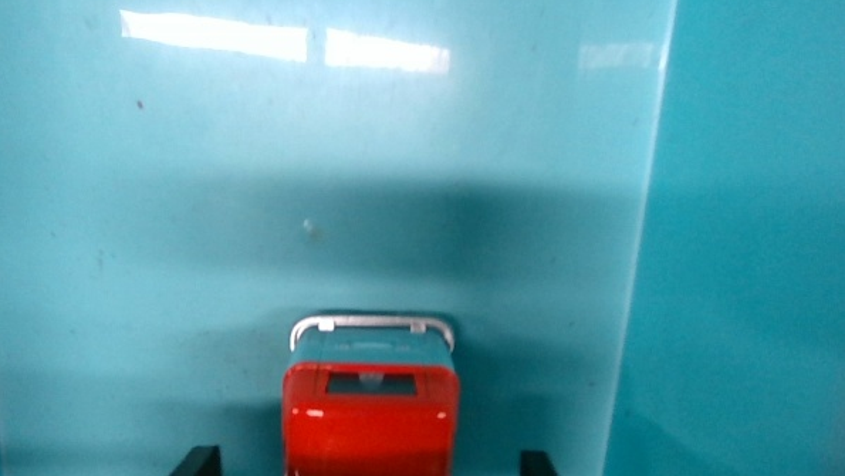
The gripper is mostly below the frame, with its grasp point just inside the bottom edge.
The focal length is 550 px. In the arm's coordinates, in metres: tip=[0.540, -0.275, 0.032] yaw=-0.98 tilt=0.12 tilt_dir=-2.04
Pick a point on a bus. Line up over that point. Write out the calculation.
Bus: pixel (369, 473)
Going straight down, the gripper lands at: (374, 468)
Error right in the picture ≈ -0.001 m
Error up in the picture ≈ 0.015 m
Picture right, in the arm's axes = (cos(yaw), sin(yaw)) = (cos(-0.98), sin(-0.98)) = (0.557, -0.830)
Picture up, in the arm's axes = (-sin(yaw), cos(yaw)) = (0.830, 0.557)
Move = error right × picture right + error up × picture up = -0.001 × (0.557, -0.830) + 0.015 × (0.830, 0.557) = (0.012, 0.009) m
Target = tip + move = (0.540, -0.275) + (0.012, 0.009) = (0.552, -0.266) m
Distance to move = √(0.012² + 0.009²) = 0.015 m
Already lined up (within 0.02 m)? 0.015 < 0.02, so yes
